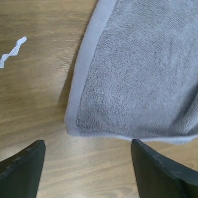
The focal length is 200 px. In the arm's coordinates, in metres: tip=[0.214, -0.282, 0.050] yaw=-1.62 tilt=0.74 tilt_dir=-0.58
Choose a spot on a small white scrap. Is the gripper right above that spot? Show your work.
Small white scrap: pixel (6, 58)
Where the gripper would land: (70, 129)
Gap right in the picture ≈ -0.048 m
Gap up in the picture ≈ 0.063 m
Picture right, in the arm's axes = (cos(yaw), sin(yaw)) = (cos(-1.62), sin(-1.62)) = (-0.049, -0.999)
Picture up, in the arm's axes = (-sin(yaw), cos(yaw)) = (0.999, -0.049)
Move = gap right · picture right + gap up · picture up = -0.048 · (-0.049, -0.999) + 0.063 · (0.999, -0.049) = (0.065, 0.045) m
Target = tip + move = (0.214, -0.282) + (0.065, 0.045) = (0.279, -0.237) m
Length of the move = √(0.065² + 0.045²) = 0.079 m
Lined up (within 0.02 m)? 0.079 ≥ 0.02, so no
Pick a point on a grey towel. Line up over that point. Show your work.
Grey towel: pixel (152, 75)
Where the gripper would land: (70, 129)
Gap right in the picture ≈ 0.094 m
Gap up in the picture ≈ 0.048 m
Picture right, in the arm's axes = (cos(yaw), sin(yaw)) = (cos(-1.62), sin(-1.62)) = (-0.049, -0.999)
Picture up, in the arm's axes = (-sin(yaw), cos(yaw)) = (0.999, -0.049)
Move = gap right · picture right + gap up · picture up = 0.094 · (-0.049, -0.999) + 0.048 · (0.999, -0.049) = (0.043, -0.096) m
Target = tip + move = (0.214, -0.282) + (0.043, -0.096) = (0.257, -0.378) m
Length of the move = √(0.043² + (-0.096)²) = 0.105 m
Lined up already (within 0.02 m)? 0.105 ≥ 0.02, so no
